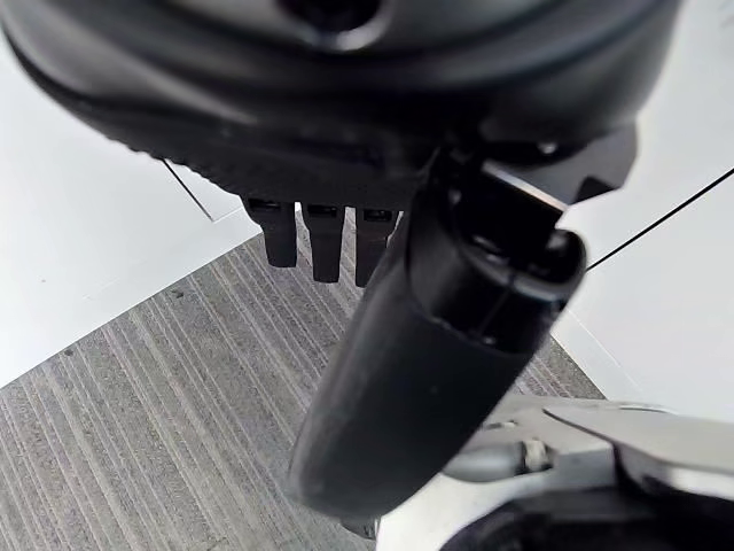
<question>distance camera pixel (295,179)</question>
<answer>6.7 centimetres.</answer>
<question>Taking depth into account, what's the distance between pixel (591,419) and pixel (123,414)?</question>
<answer>74.6 centimetres.</answer>
<question>What depth does the camera see pixel (123,414) at?</question>
<answer>60.4 centimetres.</answer>
<question>how far away is pixel (591,419) from the camera in this shot</question>
<answer>8.4 centimetres.</answer>
<question>Can you tell me whether pixel (38,258) or pixel (106,344) is closer to the camera?</question>
<answer>Pixel (38,258).</answer>
<question>what is distance of pixel (104,297) to the camera</question>
<answer>59.3 centimetres.</answer>
<question>What's the distance to pixel (52,193) from the camera position?</question>
<answer>39.7 centimetres.</answer>
<question>How long would a straight line from pixel (295,179) to pixel (106,344) be?</question>
<answer>76.4 centimetres.</answer>
